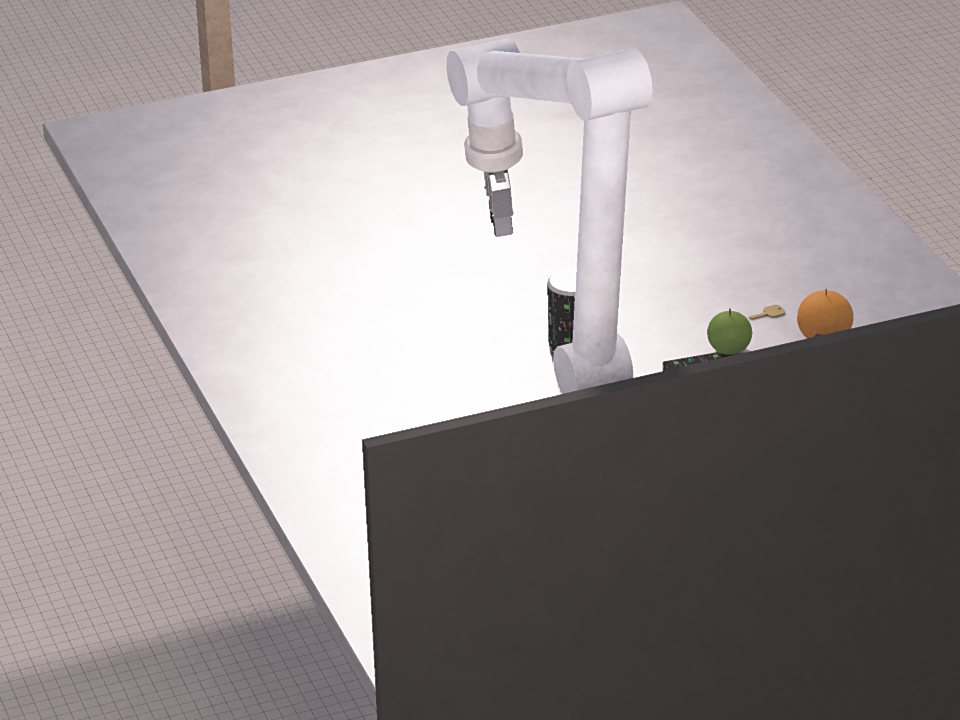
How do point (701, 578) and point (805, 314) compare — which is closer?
point (701, 578)

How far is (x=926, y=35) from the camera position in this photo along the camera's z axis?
301.10 inches

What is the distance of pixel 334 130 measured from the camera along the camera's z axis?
549.2cm

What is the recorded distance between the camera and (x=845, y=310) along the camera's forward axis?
190.98 inches

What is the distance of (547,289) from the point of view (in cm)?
484.8

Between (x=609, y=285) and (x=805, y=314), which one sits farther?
(x=805, y=314)

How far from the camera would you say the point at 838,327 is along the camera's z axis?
4846mm

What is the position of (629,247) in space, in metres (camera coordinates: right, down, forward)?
(0.225, -0.169, 5.142)

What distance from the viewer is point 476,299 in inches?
197.79

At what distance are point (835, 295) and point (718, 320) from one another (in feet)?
0.564

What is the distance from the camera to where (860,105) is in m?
7.368

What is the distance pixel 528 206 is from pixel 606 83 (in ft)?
3.406

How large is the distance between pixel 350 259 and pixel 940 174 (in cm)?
228.3

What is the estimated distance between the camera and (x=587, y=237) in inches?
172.90

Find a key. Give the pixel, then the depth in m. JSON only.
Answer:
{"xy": [770, 312], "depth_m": 4.962}

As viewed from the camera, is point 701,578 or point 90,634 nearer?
point 701,578

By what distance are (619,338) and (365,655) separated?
57.8 centimetres

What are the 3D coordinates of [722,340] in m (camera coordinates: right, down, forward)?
(0.343, -0.028, 4.838)
